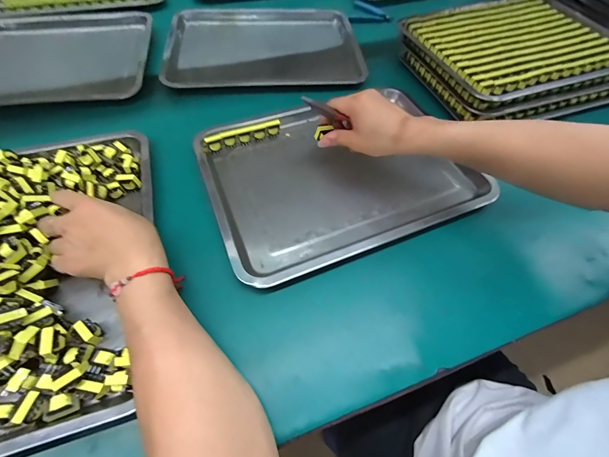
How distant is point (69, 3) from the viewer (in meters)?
0.65

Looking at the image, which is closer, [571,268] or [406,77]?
[571,268]

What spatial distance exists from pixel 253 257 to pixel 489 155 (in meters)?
0.30

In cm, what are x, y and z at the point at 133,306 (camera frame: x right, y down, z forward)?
(-15.1, 6.9, 26.0)

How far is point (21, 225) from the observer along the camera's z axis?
332 mm

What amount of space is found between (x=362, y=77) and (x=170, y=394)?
591 mm

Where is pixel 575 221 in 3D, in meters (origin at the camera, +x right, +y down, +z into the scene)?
(0.355, -0.009, 0.384)

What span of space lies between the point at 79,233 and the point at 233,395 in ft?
0.73

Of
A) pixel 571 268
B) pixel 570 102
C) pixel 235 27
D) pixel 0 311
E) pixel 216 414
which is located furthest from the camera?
pixel 235 27

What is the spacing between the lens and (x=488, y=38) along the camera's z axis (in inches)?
21.75

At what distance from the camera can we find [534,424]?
0.32 meters

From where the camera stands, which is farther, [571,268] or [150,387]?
[571,268]

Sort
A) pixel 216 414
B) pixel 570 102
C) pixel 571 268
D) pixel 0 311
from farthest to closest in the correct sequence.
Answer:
pixel 570 102 > pixel 571 268 > pixel 0 311 > pixel 216 414

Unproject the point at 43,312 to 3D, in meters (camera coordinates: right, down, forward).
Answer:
(-0.261, 0.084, 0.292)

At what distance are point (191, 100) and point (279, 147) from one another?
21.0 centimetres

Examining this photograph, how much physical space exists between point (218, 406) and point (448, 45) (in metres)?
0.65

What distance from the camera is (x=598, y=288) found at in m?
0.37

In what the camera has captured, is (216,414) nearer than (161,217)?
Yes

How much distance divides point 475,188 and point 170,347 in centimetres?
44.4

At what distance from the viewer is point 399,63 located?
0.61 m

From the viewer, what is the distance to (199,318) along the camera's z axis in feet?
1.09

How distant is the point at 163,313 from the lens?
0.26m

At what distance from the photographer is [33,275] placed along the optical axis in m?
0.32
